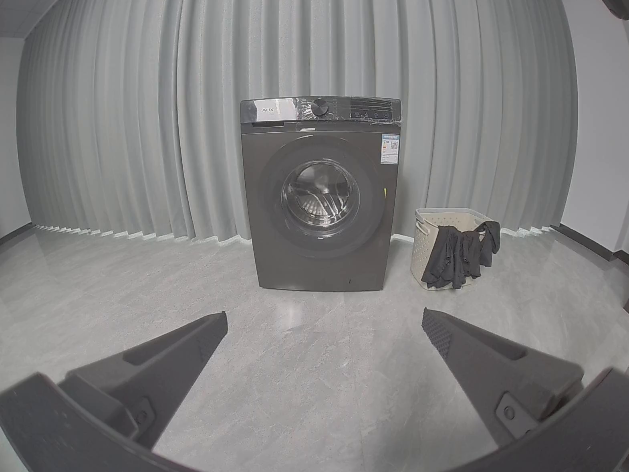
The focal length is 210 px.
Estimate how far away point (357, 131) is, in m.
0.705
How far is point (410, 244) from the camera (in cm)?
138.9
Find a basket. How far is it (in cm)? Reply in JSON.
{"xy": [466, 219], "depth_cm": 103.4}
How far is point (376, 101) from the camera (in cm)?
67.2
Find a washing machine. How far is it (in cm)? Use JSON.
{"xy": [319, 157], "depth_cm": 73.8}
